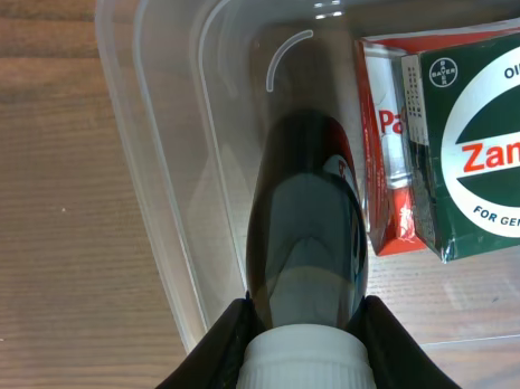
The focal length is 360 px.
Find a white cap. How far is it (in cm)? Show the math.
Pixel: (302, 356)
Endpoints: (245, 356), (367, 356)
Apparent size = 367 - 245 = 122 px
Actual size: about 2.5 cm
Depth = focal length * actual size / apparent size = 360 * 2.5 / 122 = 7.4 cm
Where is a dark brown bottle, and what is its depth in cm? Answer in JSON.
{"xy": [308, 267], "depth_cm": 8.5}
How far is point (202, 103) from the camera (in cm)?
16.8
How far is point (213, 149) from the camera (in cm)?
17.5
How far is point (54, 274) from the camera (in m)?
0.200
